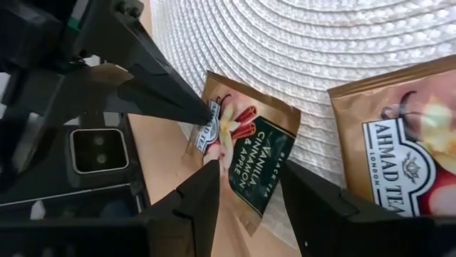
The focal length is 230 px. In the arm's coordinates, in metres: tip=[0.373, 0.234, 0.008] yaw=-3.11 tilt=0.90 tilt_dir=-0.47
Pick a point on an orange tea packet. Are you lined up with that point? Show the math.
Orange tea packet: at (246, 138)
Where the gripper would land if lowered straight down: (257, 168)
Error right in the image ≈ -0.007 m
Error up in the image ≈ 0.013 m
Image right, in the arm's axes = (cos(yaw), sin(yaw)) = (cos(-3.11), sin(-3.11)) = (-1.000, -0.032)
Image up, in the arm's axes = (-sin(yaw), cos(yaw)) = (0.032, -1.000)
Move = error right × image right + error up × image up = -0.007 × (-1.000, -0.032) + 0.013 × (0.032, -1.000) = (0.007, -0.013) m
Target = tip + move = (0.373, 0.234) + (0.007, -0.013) = (0.380, 0.221) m
Length of the move = √(0.007² + (-0.013)²) = 0.015 m
Lined up (within 0.02 m)? 0.015 < 0.02, so yes
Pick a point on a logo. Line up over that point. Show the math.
Logo: at (208, 133)
Where the gripper would land if lowered straight down: (257, 168)
Error right in the image ≈ -0.037 m
Error up in the image ≈ 0.016 m
Image right, in the arm's axes = (cos(yaw), sin(yaw)) = (cos(-3.11), sin(-3.11)) = (-1.000, -0.032)
Image up, in the arm's axes = (-sin(yaw), cos(yaw)) = (0.032, -1.000)
Move = error right × image right + error up × image up = -0.037 × (-1.000, -0.032) + 0.016 × (0.032, -1.000) = (0.038, -0.015) m
Target = tip + move = (0.373, 0.234) + (0.038, -0.015) = (0.411, 0.219) m
Length of the move = √(0.038² + (-0.015)²) = 0.041 m
Already lined up (within 0.02 m)? 0.041 ≥ 0.02, so no
